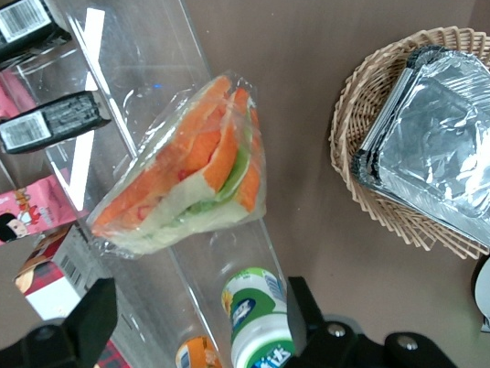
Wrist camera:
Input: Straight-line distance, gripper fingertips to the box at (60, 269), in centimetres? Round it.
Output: About 22 centimetres straight-line.
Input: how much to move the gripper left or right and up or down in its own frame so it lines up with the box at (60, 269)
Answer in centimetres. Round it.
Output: It's 14 centimetres to the left and 6 centimetres down in the gripper's frame.
